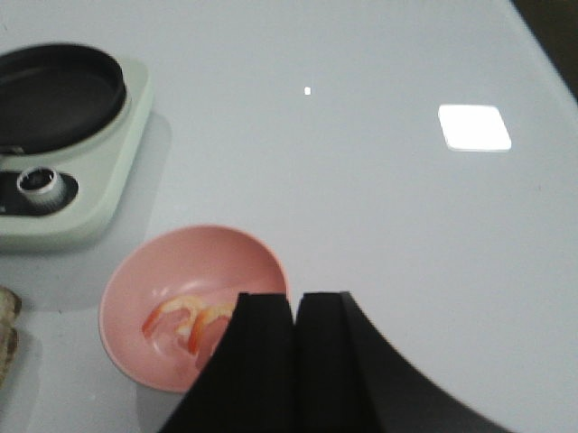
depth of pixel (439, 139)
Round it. The camera is 52 centimetres from pixel (439, 139).
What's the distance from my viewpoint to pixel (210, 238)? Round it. The depth is 37 centimetres.
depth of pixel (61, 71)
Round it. 49 centimetres.
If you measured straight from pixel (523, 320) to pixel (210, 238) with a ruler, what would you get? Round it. My estimate is 28 centimetres.
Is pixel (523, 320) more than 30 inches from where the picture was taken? No.
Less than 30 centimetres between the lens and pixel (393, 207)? No.
